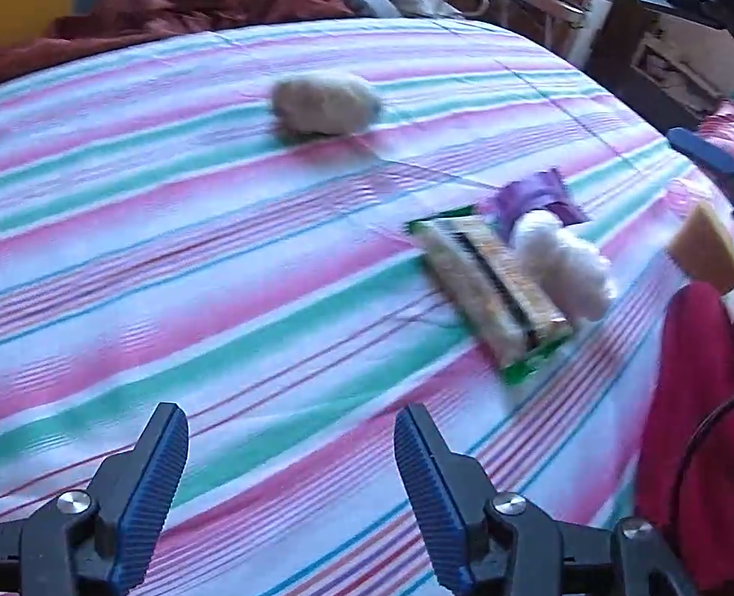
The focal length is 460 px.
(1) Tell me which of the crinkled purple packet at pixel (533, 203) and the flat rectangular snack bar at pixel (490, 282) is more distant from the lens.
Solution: crinkled purple packet
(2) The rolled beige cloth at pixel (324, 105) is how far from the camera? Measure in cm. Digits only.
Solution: 30
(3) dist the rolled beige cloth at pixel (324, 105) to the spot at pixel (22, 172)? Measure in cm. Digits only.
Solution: 21
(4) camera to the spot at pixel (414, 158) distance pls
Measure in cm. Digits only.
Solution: 34
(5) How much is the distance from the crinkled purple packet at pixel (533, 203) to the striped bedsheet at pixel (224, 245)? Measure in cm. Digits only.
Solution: 19
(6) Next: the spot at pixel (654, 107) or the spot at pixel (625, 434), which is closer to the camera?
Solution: spot at pixel (625, 434)
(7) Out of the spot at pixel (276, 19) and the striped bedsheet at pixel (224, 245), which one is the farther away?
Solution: spot at pixel (276, 19)
